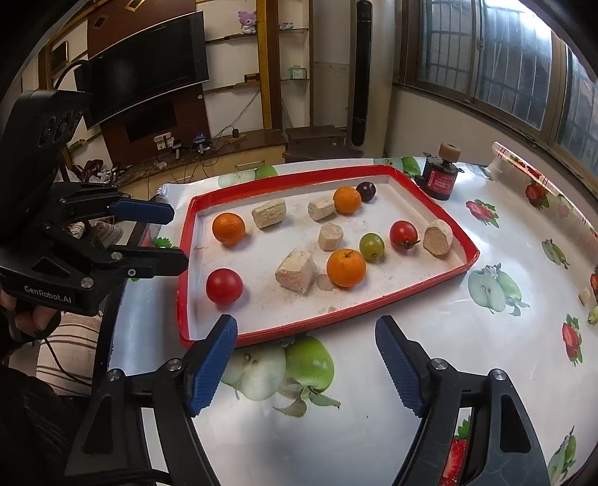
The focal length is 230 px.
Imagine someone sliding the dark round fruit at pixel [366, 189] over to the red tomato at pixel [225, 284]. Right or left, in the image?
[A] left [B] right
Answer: [A]
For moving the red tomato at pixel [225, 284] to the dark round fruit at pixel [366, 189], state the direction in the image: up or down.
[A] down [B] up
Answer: [B]
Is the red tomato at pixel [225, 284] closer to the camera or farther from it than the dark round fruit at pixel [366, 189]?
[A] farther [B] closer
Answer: [B]
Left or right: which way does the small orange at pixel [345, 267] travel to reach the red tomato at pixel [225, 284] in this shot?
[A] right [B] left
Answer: [B]
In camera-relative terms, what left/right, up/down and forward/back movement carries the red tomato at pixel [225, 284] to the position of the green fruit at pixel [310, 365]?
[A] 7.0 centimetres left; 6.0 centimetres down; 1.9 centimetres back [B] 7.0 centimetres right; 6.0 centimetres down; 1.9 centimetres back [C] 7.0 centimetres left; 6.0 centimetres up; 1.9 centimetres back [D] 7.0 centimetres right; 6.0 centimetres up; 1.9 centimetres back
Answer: [B]
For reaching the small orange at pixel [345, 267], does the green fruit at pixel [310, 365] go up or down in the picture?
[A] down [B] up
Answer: [B]
